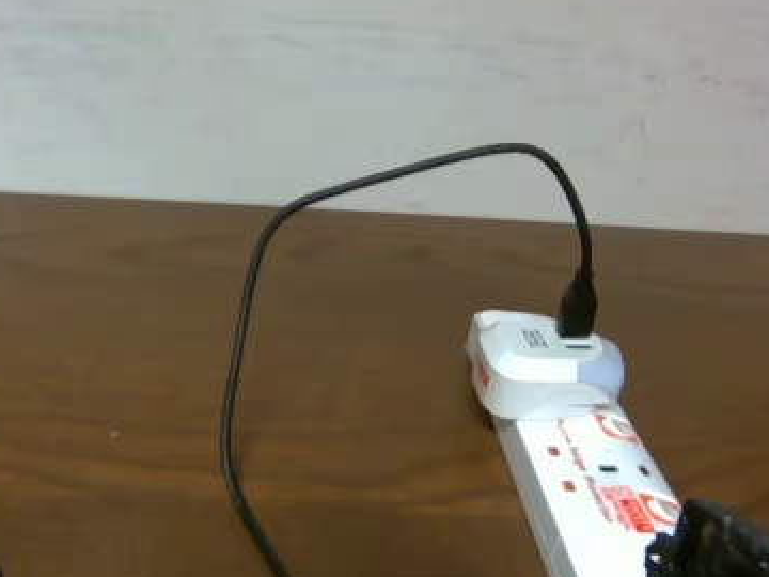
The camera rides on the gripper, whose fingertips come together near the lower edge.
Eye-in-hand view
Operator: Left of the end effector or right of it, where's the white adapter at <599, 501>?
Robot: right
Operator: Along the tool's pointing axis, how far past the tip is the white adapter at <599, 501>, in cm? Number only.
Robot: 16.5
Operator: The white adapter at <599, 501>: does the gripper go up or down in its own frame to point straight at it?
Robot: down
